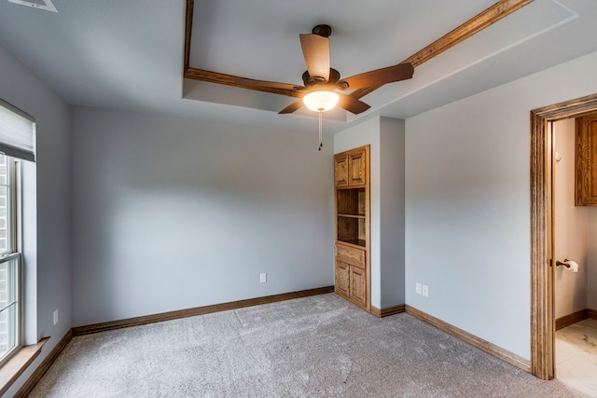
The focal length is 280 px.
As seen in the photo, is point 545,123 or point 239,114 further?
point 239,114

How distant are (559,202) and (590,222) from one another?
0.58m

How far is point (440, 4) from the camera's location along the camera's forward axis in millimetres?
1716

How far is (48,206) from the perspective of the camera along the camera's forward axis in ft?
7.66

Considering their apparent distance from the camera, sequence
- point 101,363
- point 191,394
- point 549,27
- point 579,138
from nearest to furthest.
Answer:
point 549,27 < point 191,394 < point 101,363 < point 579,138

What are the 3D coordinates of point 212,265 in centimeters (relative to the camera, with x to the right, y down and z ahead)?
(-104, 80, 336)

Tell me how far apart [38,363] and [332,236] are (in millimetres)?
3215

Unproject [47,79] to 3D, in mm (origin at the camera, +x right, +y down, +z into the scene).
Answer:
(-1991, -946, 2219)

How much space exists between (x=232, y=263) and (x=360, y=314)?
165 centimetres

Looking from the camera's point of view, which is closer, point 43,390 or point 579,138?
point 43,390

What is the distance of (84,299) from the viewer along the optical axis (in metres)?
2.84

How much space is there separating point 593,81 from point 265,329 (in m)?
3.30

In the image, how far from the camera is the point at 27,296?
6.87ft

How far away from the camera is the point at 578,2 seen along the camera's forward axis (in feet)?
4.61

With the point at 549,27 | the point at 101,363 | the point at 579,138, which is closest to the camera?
the point at 549,27

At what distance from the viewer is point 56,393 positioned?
1.95m

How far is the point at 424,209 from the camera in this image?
311 centimetres

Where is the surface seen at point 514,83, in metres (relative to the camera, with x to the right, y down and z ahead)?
(1.74, -0.93, 2.25)

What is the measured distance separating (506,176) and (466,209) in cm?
45

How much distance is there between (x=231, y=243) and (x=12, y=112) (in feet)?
7.33

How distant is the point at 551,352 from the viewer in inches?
81.9

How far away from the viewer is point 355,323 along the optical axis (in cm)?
303
